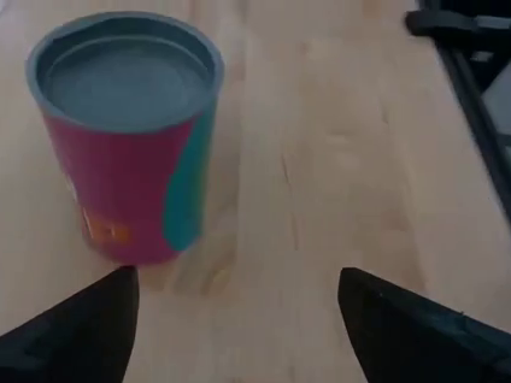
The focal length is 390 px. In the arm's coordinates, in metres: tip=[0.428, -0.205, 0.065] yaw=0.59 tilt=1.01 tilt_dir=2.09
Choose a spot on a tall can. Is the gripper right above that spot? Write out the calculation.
Tall can: at (123, 133)
Where the gripper would land: (214, 366)
Error right in the image ≈ -0.039 m
Error up in the image ≈ 0.042 m
Image right, in the arm's axes = (cos(yaw), sin(yaw)) = (cos(0.59), sin(0.59)) = (0.831, 0.556)
Image up, in the arm's axes = (-sin(yaw), cos(yaw)) = (-0.556, 0.831)
Move = error right × image right + error up × image up = -0.039 × (0.831, 0.556) + 0.042 × (-0.556, 0.831) = (-0.056, 0.013) m
Goal = tip + move = (0.428, -0.205) + (-0.056, 0.013) = (0.372, -0.192) m
Length of the move = √((-0.056)² + 0.013²) = 0.057 m
Lined up (within 0.02 m)? 0.057 ≥ 0.02, so no
